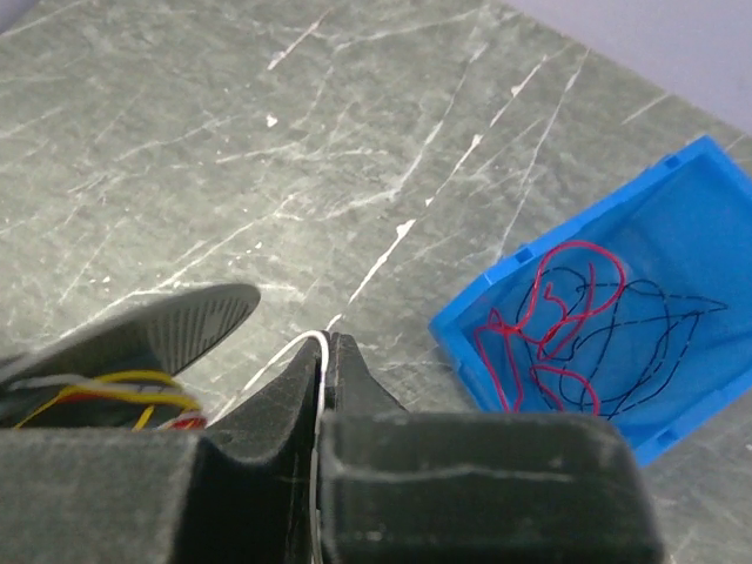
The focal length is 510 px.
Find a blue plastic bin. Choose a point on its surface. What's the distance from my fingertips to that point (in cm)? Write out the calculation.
Where the fingertips would meet: pixel (333, 343), depth ≈ 14.9 cm
Blue plastic bin: pixel (730, 302), depth ≈ 40.7 cm
Forward = object depth − fingertip depth = 40.7 − 14.9 = 25.8 cm
Right of the fingertips ≈ 31.0 cm
Down from the fingertips ≈ 0.0 cm
Straight-line distance = √(forward² + right² + down²) = √(25.8² + 31.0² + 0.0²) = 40.3 cm
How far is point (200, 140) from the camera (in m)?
0.52
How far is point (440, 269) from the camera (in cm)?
46.4
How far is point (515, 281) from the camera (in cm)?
38.6
